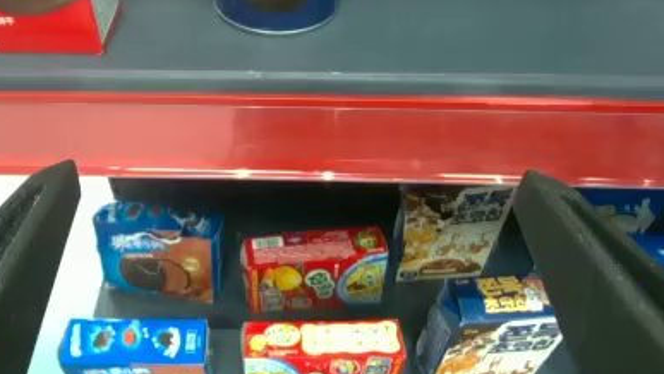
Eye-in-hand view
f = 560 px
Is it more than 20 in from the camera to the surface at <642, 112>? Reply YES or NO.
NO
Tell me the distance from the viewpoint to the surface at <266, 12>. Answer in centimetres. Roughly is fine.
29 cm.
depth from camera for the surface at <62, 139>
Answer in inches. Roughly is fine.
Looks like 10 in.
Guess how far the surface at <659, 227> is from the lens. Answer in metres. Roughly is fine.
Estimated at 0.66 m.
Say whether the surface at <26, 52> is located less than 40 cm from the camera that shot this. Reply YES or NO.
YES
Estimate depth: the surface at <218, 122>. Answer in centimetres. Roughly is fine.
The camera is 27 cm from the surface at <218, 122>.
